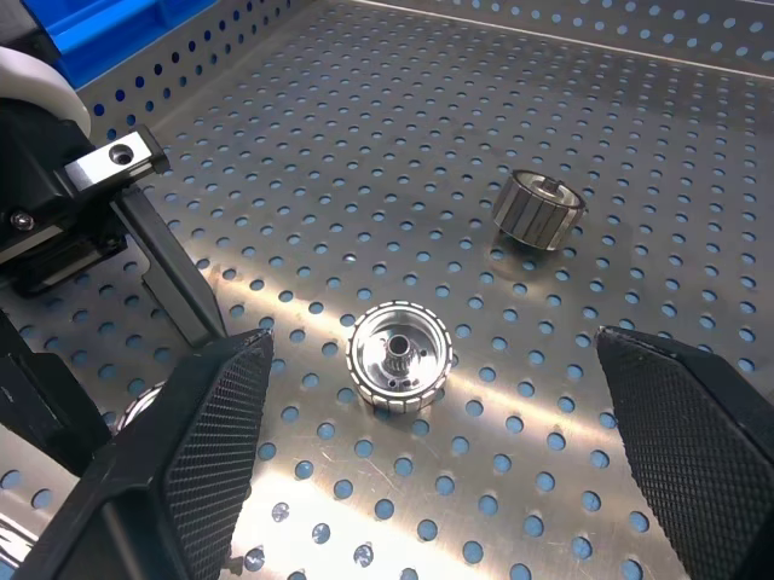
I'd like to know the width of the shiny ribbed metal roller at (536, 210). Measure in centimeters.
around 4.4 centimetres
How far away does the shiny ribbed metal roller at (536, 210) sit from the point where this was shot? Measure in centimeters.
around 25.8 centimetres
